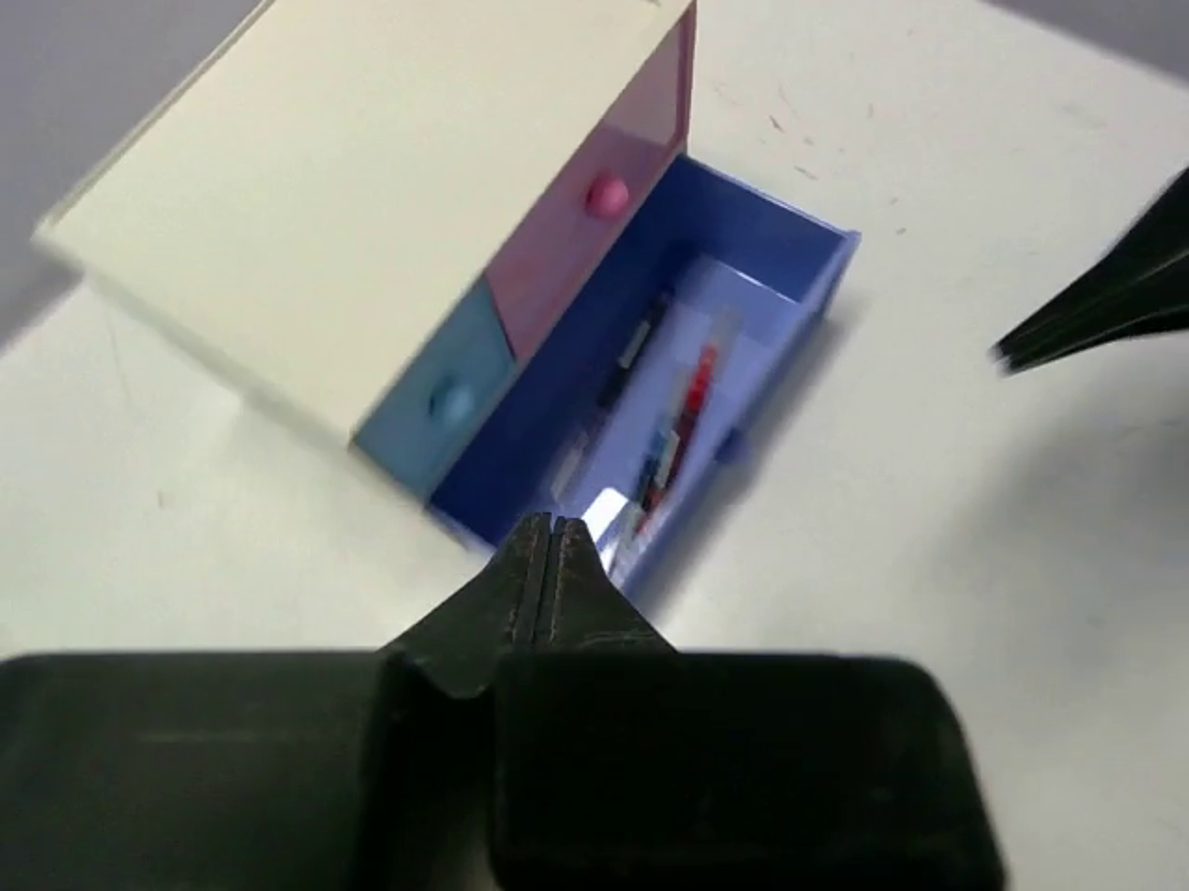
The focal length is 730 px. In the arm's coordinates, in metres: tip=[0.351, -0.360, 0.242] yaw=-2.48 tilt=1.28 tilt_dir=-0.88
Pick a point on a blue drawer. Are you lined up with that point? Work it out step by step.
Blue drawer: at (431, 413)
Going straight down, the gripper lands at: (613, 665)
Offset right in the image ≈ -0.063 m
Offset up in the image ≈ 0.079 m
Image right, in the arm's axes = (cos(yaw), sin(yaw)) = (cos(-2.48), sin(-2.48)) = (-0.789, -0.614)
Image up, in the arm's axes = (-sin(yaw), cos(yaw)) = (0.614, -0.789)
Move = offset right × image right + offset up × image up = -0.063 × (-0.789, -0.614) + 0.079 × (0.614, -0.789) = (0.098, -0.024) m
Goal = tip + move = (0.351, -0.360) + (0.098, -0.024) = (0.449, -0.384) m
Length of the move = √(0.098² + (-0.024)²) = 0.101 m
Lined up (within 0.02 m)? 0.101 ≥ 0.02, so no
